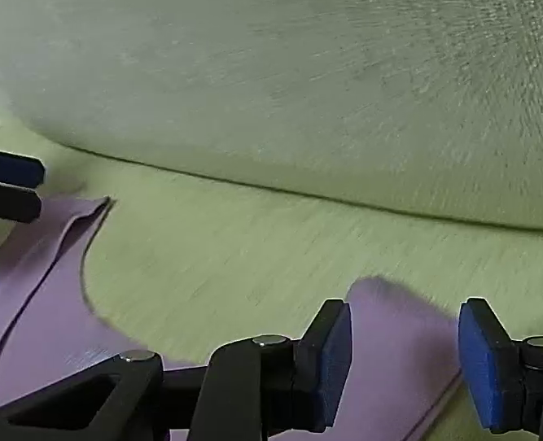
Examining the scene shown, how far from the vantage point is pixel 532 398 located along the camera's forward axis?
0.092 metres

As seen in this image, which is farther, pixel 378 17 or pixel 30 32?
pixel 30 32

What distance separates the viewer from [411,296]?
0.664 ft

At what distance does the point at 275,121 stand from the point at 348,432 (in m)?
0.116

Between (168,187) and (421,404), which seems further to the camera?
(168,187)

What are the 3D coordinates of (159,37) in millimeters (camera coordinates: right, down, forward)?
(-46, -71, 231)

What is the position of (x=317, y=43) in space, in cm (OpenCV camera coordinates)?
(1.3, -5.5, 18.3)

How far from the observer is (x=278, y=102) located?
0.715 ft

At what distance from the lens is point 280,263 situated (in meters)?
0.241

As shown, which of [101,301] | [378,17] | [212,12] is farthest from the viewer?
[101,301]

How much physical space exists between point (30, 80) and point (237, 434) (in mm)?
316

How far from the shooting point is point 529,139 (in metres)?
0.162

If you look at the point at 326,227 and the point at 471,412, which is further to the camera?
the point at 326,227

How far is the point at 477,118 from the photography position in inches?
6.60

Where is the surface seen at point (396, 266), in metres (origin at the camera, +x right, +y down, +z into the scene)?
(0.045, 0.017, 0.215)

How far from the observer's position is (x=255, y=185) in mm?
283

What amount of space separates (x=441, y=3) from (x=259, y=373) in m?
0.106

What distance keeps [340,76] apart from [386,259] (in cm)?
7.0

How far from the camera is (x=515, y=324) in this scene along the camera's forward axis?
17.8cm

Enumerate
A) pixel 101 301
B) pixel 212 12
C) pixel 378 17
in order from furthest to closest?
pixel 101 301 > pixel 212 12 > pixel 378 17

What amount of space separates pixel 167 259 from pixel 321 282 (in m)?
0.082

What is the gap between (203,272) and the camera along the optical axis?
0.838 feet
